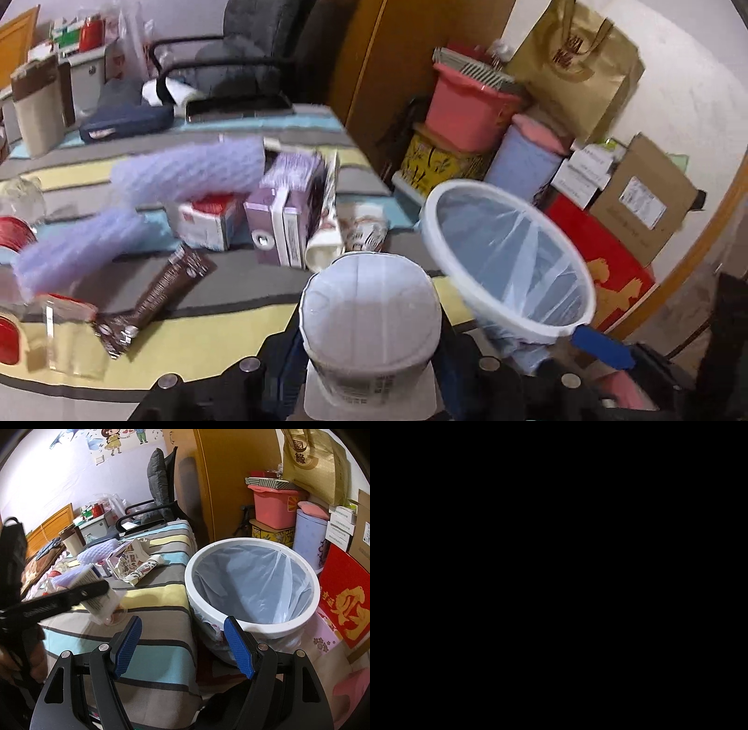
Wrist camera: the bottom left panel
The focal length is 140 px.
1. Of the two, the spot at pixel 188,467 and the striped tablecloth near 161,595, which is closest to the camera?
Out of the spot at pixel 188,467 and the striped tablecloth near 161,595, closest to the camera is the striped tablecloth near 161,595.
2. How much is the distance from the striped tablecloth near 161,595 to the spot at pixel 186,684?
Going straight from the striped tablecloth near 161,595 to the spot at pixel 186,684 covers 0.130 m.
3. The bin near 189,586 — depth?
The bin near 189,586 sits 0.207 m from the camera.
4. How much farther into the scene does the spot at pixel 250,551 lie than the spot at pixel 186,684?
The front-to-back separation from the spot at pixel 186,684 back to the spot at pixel 250,551 is 0.182 m.
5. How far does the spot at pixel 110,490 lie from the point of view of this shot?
The depth at the spot at pixel 110,490 is 1.018 m.
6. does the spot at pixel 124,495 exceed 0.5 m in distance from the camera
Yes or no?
Yes.
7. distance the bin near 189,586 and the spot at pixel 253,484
As the crow flies, the bin near 189,586 to the spot at pixel 253,484 is 0.655 m.
